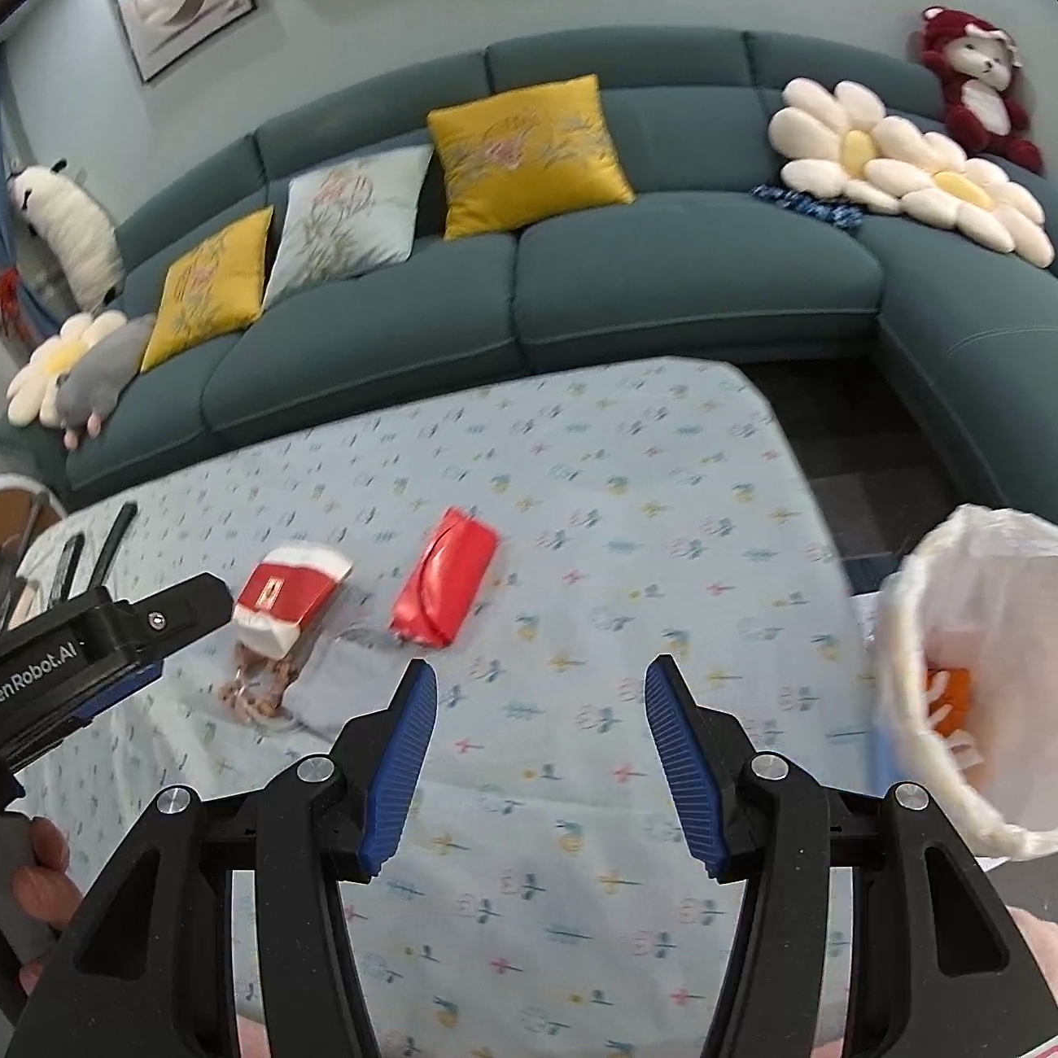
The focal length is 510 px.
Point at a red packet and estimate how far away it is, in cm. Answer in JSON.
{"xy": [435, 601], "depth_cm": 32.9}
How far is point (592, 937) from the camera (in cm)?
21.0
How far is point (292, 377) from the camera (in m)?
0.861
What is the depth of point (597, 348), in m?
0.818
